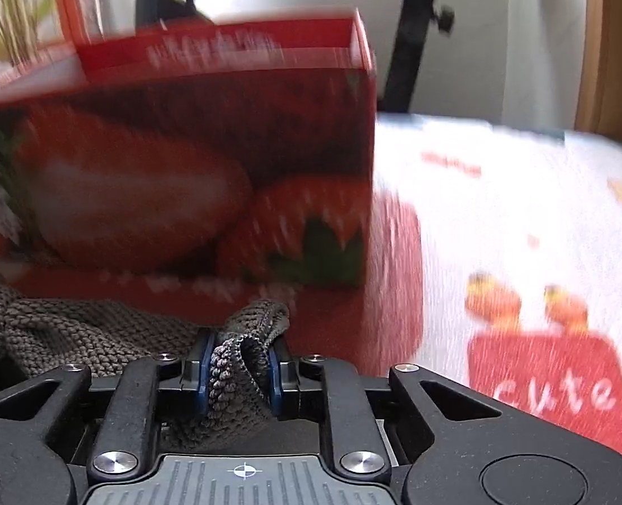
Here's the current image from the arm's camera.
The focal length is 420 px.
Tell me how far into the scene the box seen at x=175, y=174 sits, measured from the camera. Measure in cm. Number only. 20.2
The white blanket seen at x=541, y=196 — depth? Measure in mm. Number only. 312
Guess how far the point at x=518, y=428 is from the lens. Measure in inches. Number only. 2.8
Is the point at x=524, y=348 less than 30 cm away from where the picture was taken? yep
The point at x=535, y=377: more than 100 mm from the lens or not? yep
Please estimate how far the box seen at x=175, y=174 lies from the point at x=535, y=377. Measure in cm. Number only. 20.8
